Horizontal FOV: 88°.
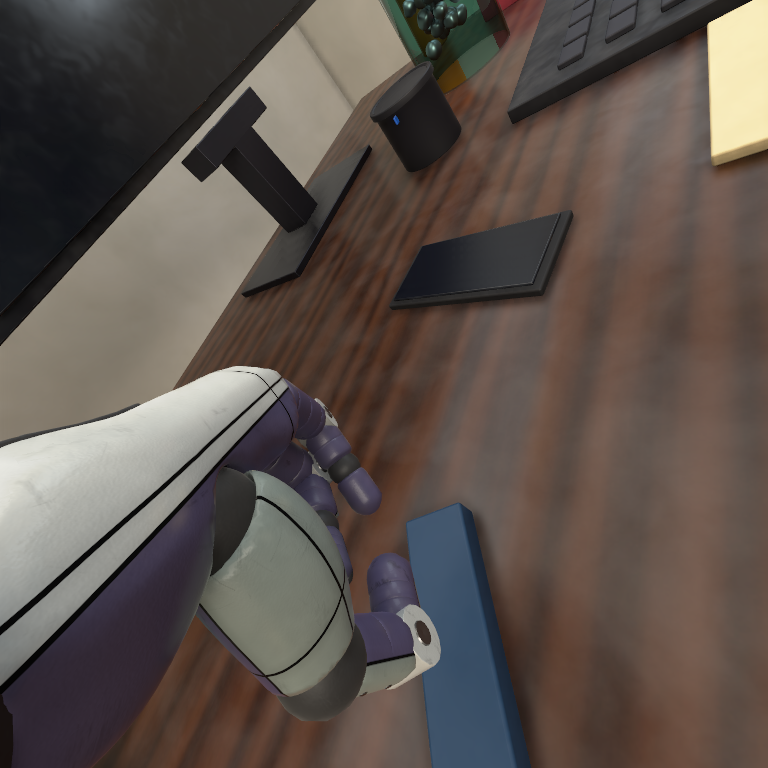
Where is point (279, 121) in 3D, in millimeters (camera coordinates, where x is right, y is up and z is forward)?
(-461, 1158, 1759)

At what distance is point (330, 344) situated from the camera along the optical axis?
47.8 centimetres

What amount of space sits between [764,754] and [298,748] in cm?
22.4

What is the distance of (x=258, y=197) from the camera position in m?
0.75

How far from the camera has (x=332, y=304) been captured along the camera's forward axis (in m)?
0.54

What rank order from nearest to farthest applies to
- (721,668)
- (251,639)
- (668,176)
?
(251,639)
(721,668)
(668,176)

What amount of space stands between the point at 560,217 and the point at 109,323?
1.36 metres

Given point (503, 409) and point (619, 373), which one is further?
point (503, 409)

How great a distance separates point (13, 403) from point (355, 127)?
116.7cm

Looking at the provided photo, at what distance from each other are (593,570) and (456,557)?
0.222 feet

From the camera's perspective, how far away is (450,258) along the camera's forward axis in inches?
15.83

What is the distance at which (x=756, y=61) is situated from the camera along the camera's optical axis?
29.9 centimetres

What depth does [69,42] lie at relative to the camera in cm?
51.3

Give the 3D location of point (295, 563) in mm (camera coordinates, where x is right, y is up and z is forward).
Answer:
(-17, -35, 79)

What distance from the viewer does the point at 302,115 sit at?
6.089 ft

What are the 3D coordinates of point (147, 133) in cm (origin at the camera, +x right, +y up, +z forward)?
(-34.2, 36.2, 57.6)

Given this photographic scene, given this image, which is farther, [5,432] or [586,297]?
[5,432]

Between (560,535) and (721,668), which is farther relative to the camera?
(560,535)

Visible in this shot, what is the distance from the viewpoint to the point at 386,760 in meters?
0.20

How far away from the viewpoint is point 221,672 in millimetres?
302

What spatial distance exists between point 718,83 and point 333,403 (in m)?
0.41

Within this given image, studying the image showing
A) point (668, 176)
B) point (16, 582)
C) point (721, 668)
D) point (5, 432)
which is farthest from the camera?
point (5, 432)

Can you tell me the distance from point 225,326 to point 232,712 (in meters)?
0.63
